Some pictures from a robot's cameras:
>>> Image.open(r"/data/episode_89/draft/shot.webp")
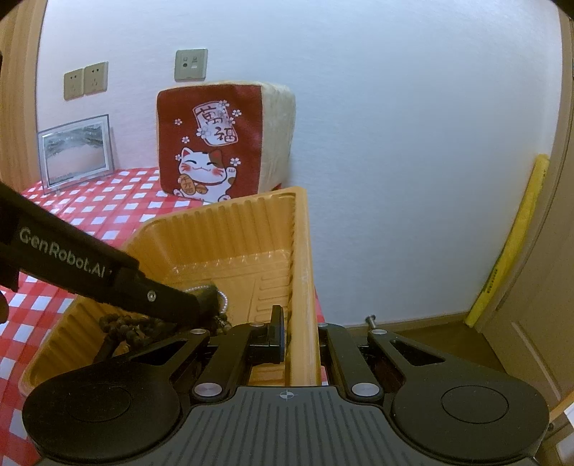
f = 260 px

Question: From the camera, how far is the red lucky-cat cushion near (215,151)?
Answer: 42.9 centimetres

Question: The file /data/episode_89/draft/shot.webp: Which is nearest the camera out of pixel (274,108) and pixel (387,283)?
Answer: pixel (274,108)

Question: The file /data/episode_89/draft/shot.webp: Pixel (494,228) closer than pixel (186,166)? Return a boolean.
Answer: false

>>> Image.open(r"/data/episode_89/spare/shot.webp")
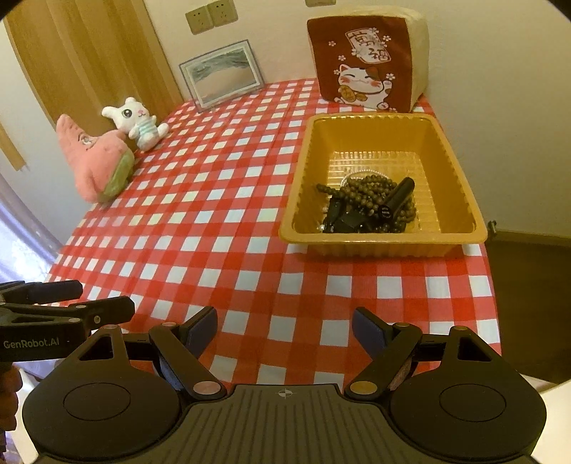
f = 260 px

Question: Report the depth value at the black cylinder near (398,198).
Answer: 28.0 centimetres

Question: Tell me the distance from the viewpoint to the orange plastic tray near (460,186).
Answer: 24.4 centimetres

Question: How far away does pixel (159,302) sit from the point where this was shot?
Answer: 31.5 centimetres

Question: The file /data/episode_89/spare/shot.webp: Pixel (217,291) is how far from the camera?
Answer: 30.8 centimetres

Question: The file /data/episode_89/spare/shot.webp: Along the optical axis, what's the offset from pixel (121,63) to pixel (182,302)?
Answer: -21.9 centimetres

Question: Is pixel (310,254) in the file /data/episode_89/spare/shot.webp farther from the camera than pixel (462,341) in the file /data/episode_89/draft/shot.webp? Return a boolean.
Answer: false

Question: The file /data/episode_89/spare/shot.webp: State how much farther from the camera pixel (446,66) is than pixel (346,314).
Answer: 28.6 centimetres

